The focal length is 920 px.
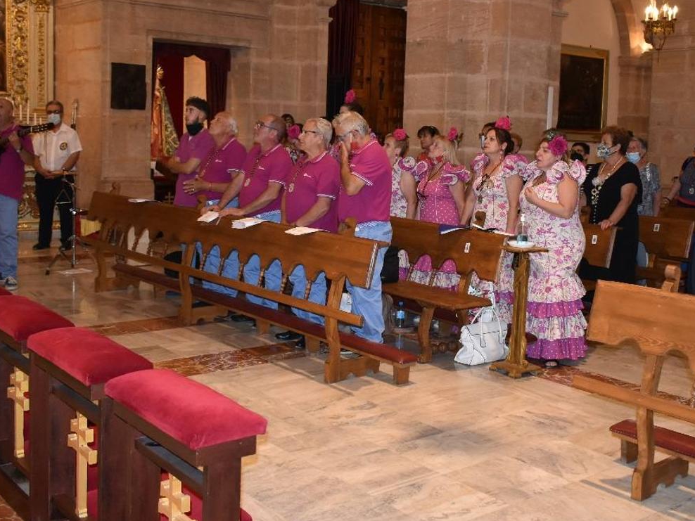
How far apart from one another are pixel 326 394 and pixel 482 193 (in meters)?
2.23

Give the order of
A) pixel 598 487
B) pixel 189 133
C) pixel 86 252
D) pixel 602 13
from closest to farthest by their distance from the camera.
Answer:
pixel 598 487 < pixel 189 133 < pixel 86 252 < pixel 602 13

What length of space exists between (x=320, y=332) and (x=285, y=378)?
0.42 m

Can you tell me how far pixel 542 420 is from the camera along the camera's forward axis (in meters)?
5.15

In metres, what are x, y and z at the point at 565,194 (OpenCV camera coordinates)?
(1.44, -0.44, 6.02)

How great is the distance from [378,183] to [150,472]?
387 centimetres

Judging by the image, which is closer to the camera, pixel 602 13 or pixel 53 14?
pixel 53 14

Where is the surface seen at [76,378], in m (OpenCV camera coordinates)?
(-0.84, 0.37, 2.85)

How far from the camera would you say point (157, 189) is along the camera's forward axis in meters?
13.9

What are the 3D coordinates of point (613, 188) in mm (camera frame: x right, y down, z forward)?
(2145, -585, 7378)

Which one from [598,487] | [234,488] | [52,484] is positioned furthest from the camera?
[598,487]

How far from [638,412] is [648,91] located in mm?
15243

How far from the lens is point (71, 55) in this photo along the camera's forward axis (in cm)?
1222

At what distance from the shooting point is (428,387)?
5.74 m

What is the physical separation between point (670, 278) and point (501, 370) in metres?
2.28

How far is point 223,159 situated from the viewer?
793 centimetres

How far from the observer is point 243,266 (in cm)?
673

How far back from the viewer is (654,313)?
4.02 metres

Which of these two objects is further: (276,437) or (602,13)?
(602,13)

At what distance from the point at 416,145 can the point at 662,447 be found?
5204 mm

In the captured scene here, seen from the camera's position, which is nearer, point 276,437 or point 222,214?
point 276,437

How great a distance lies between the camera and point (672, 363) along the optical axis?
6781mm

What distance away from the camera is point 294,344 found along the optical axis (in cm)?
671
